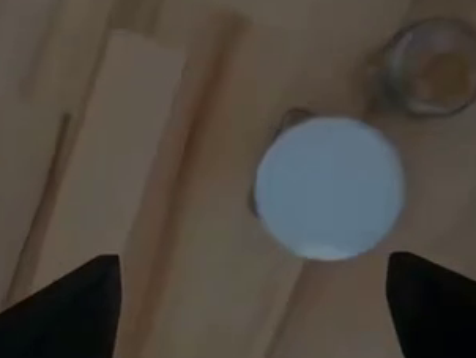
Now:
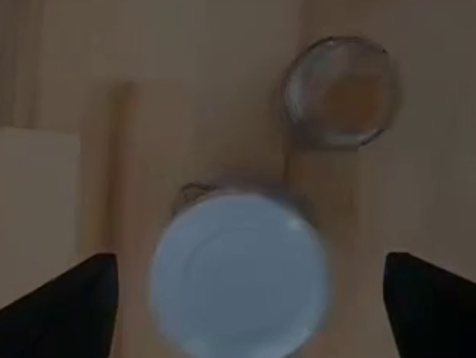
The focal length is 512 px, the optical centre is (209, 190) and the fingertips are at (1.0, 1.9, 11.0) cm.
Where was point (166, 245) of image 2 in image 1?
[273, 153]
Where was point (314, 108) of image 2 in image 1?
[412, 73]
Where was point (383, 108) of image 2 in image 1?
[471, 87]
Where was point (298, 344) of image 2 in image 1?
[359, 250]
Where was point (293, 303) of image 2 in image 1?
[366, 217]
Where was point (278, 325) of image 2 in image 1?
[349, 232]
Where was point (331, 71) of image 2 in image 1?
[435, 46]
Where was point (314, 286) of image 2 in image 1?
[387, 207]
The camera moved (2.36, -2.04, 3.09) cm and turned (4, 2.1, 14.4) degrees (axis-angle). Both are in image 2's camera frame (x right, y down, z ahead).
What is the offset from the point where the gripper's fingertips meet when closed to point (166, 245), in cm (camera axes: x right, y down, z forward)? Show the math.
In image 1: (273, 153)
Lens distortion: small
With the camera's turn undone = (273, 153) rotated by (-4, -2.1, -14.4) degrees = (247, 176)
Shift in x = 247 - 166 = 81 px
Pixels from centre = 247 - 209 = 38 px
Depth = (focal length × move right - pixels from centre × move ahead) / shift = (512 × 2.36 - 38 × 3.09) / 81 = (1208.32 - 117.42) / 81 = 1090.9 / 81 = 13.5 cm
Right of the camera = (x - centre x) × depth / focal length = (166 - 209) × 13.5 / 512 = -1.1 cm
Down from the camera = (y - centre y) × depth / focal length = (245 - 190) × 13.5 / 512 = 1.5 cm
Offset = (right, down, depth) - fingertips = (-1.1, 1.5, 13.5) - (1.0, 1.9, 11.0) = (-2.1, -0.4, 2.5) cm
Between the fingers? no
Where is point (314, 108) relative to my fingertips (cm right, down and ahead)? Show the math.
In image 1: (412, 73)
Lens distortion: small
With the camera's turn undone = (412, 73) rotated by (-4, -2.1, -14.4) degrees = (358, 68)
Shift in x = 358 - 314 = 44 px
Pixels from centre = 358 - 209 = 149 px
Depth = (focal length × move right - pixels from centre × move ahead) / shift = (512 × 2.36 - 149 × 3.09) / 44 = (1208.32 - 460.41) / 44 = 747.91 / 44 = 17.0 cm
Right of the camera = (x - centre x) × depth / focal length = (314 - 209) × 17.0 / 512 = 3.5 cm
Down from the camera = (y - centre y) × depth / focal length = (108 - 190) × 17.0 / 512 = -2.7 cm
Offset = (right, down, depth) - fingertips = (3.5, -2.7, 17.0) - (1.0, 1.9, 11.0) = (2.5, -4.6, 6.0) cm
Between the fingers? no
